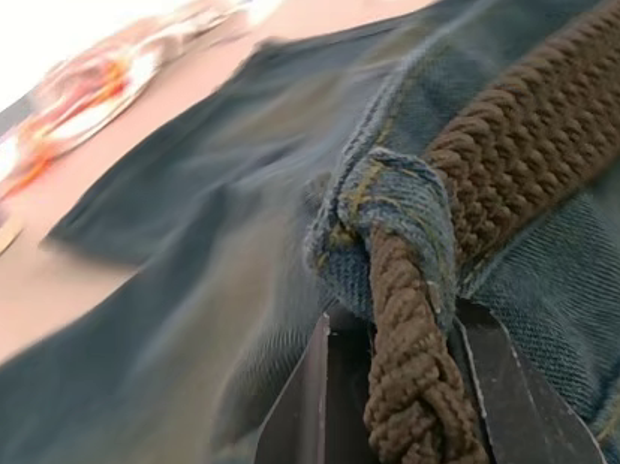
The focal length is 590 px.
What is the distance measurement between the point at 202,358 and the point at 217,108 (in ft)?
0.910

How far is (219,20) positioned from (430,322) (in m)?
0.712

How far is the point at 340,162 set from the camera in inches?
3.83

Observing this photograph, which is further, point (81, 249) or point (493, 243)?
point (81, 249)

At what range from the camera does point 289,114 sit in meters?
0.396

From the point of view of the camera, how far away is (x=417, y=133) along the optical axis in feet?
0.341

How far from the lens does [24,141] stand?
59.5cm

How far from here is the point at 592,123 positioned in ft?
0.369

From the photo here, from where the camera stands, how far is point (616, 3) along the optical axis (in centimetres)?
13.3

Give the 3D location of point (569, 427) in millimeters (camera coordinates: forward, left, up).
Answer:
(60, -28, -21)

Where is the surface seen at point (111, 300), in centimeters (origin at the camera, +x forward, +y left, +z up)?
(28.7, 9.5, -3.2)

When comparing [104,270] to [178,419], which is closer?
[178,419]

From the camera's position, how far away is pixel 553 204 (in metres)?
0.105

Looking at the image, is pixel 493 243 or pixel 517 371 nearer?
pixel 517 371

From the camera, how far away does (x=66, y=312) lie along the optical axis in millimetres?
323

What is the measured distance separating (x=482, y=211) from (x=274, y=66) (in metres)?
0.419

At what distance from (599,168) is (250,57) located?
17.97 inches

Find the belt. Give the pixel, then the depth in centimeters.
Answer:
[535,141], 10.7 centimeters
